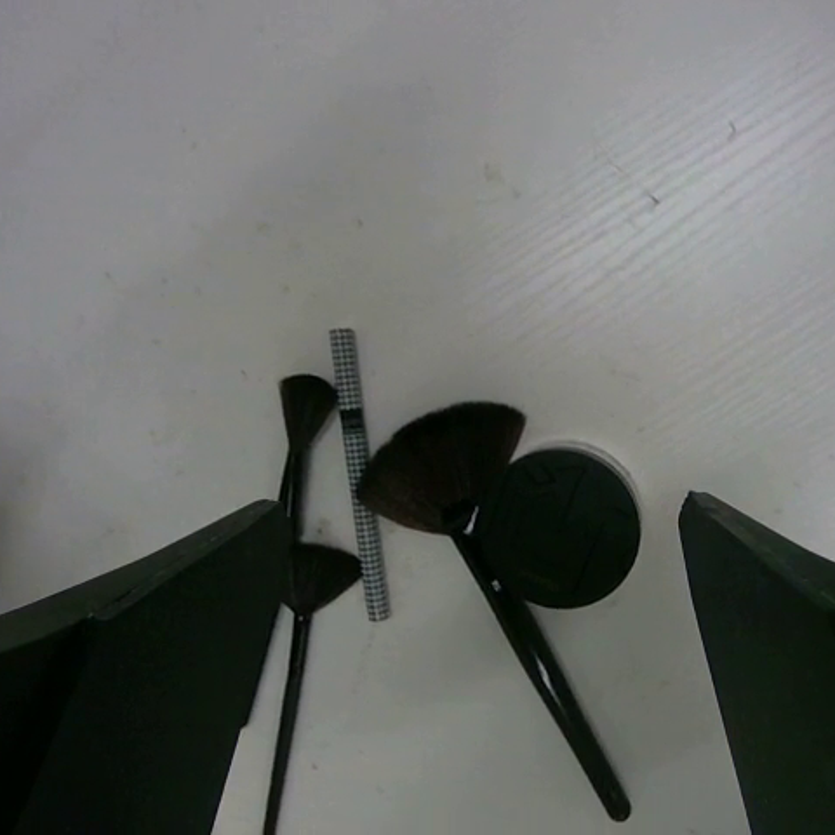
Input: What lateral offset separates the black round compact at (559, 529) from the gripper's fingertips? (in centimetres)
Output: About 2.6 cm right, I think.
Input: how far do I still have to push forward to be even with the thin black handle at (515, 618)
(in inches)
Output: 1.6 in from the fingertips.
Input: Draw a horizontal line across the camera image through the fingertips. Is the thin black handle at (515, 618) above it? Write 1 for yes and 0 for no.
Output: 0.
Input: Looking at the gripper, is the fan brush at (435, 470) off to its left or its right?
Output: Should be left.
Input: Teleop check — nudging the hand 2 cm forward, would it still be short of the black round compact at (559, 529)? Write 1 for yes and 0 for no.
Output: 1
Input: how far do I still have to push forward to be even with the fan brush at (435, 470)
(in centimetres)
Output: About 8.8 cm along the axis.
